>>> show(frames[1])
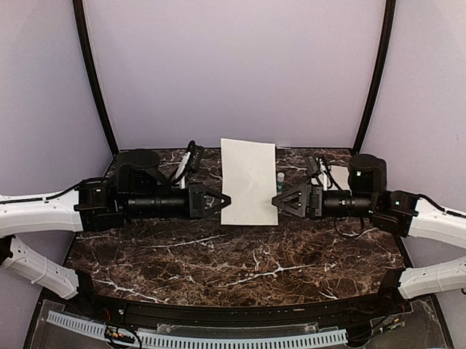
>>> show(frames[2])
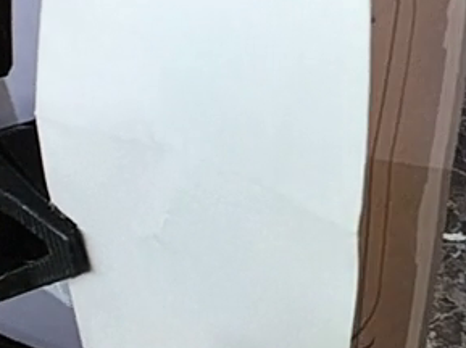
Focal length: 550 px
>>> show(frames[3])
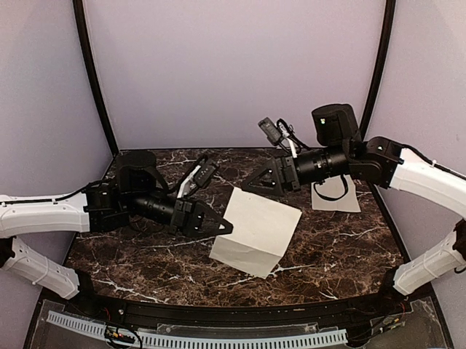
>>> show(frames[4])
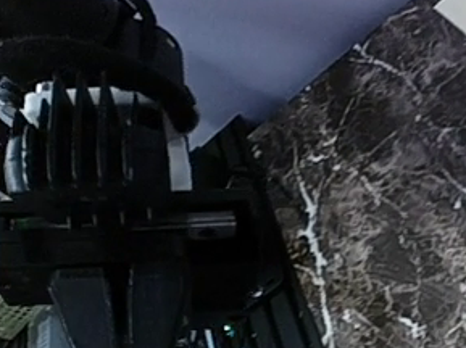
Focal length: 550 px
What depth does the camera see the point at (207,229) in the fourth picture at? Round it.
About 19 cm
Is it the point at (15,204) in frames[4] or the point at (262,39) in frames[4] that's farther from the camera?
The point at (262,39) in frames[4]
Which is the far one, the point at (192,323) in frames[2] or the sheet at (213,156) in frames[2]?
The point at (192,323) in frames[2]
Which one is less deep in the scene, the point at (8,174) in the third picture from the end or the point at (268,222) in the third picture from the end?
The point at (268,222) in the third picture from the end
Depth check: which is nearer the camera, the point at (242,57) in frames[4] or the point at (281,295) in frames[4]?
The point at (281,295) in frames[4]
